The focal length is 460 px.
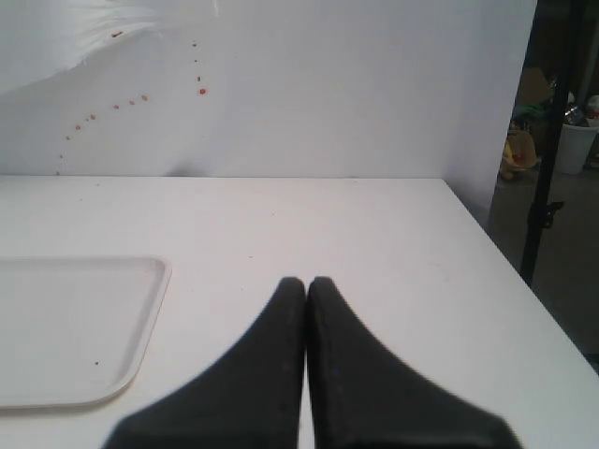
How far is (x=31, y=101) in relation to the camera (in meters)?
0.67

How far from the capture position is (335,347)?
0.267 ft

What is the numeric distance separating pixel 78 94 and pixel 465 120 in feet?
1.85

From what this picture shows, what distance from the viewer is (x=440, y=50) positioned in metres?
0.64

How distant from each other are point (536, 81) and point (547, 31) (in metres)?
0.36

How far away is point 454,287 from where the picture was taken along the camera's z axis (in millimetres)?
476

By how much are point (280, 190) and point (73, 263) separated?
30.1 cm

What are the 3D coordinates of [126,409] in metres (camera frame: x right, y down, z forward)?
(-0.124, 0.147, 0.335)

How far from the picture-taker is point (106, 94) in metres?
0.67

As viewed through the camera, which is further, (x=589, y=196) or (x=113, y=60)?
(x=589, y=196)

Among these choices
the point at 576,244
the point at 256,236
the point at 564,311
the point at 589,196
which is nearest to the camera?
the point at 256,236

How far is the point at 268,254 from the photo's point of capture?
1.730 ft

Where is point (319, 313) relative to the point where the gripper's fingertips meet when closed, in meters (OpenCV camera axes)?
(0.003, -0.011, -0.024)

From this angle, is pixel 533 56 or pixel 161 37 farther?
pixel 533 56

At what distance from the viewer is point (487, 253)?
53.6 cm

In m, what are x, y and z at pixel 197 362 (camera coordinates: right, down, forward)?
(-0.083, 0.127, 0.376)

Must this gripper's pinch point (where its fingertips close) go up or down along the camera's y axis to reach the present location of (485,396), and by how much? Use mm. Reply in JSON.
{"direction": "down", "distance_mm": 110}

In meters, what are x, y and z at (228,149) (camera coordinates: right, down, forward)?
(-0.107, -0.087, 0.709)

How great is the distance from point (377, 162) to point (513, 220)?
159.7cm

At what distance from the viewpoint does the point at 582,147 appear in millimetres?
2515

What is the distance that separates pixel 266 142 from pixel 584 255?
1637 mm

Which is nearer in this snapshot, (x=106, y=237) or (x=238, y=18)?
(x=106, y=237)

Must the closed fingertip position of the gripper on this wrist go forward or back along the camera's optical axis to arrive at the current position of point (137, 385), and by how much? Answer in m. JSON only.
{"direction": "forward", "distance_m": 0.235}

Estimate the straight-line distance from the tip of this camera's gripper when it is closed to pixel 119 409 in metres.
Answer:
0.28

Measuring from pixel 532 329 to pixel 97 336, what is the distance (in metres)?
0.38

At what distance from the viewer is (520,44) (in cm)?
62.0

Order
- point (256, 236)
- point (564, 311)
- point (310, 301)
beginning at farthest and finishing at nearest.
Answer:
point (564, 311) > point (256, 236) > point (310, 301)
